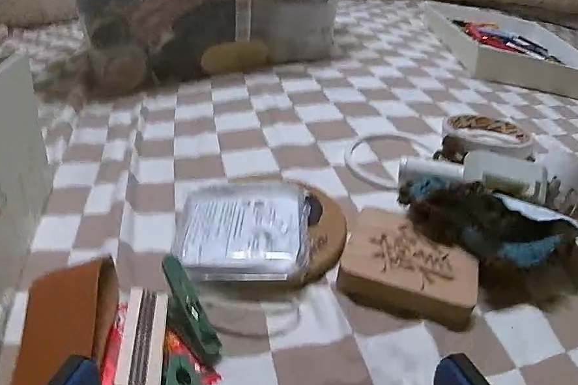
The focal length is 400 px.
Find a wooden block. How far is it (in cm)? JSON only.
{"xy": [408, 273], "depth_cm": 19.4}
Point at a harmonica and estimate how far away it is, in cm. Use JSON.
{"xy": [143, 348], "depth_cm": 15.6}
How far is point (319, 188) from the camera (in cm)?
27.8
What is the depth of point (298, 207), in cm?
23.6
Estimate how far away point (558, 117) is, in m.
0.385
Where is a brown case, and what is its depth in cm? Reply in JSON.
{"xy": [60, 319], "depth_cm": 16.9}
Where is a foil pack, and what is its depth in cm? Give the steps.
Position in the image: (245, 228)
Opposite edges: (176, 234), (308, 231)
Size in the image = sqrt((308 - 176)^2 + (234 - 231)^2) = 132 px
Physical size: about 7.4 cm
Depth = focal length * physical size / size in the image = 400 * 7.4 / 132 = 22.4 cm
